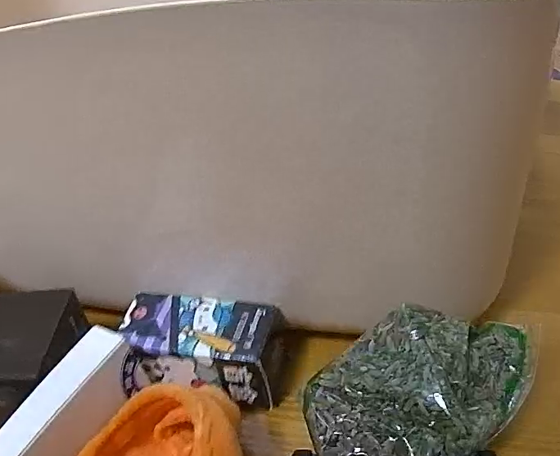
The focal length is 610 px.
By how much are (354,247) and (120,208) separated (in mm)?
72

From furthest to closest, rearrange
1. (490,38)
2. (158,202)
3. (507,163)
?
(158,202)
(507,163)
(490,38)

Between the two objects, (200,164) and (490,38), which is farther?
(200,164)

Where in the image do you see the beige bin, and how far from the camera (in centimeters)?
(204,137), 15.9 centimeters

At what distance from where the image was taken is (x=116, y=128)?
16.4 cm

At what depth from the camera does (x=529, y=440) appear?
16.7cm

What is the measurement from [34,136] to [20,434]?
8.5cm

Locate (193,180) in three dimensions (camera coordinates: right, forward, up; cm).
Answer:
(-2.4, 17.0, 1.4)

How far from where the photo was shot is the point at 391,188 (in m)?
0.157

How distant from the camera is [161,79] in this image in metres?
0.151

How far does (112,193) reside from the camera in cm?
18.2

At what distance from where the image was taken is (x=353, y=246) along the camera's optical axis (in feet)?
0.568

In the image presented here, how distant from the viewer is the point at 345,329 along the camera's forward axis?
198 millimetres

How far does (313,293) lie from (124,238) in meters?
0.063

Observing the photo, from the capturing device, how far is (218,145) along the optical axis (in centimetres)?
16.0

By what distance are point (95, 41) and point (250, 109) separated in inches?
1.75

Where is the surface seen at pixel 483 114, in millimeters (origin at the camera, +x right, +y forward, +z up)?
(49, 144, 29)

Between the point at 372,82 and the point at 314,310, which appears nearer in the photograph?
the point at 372,82
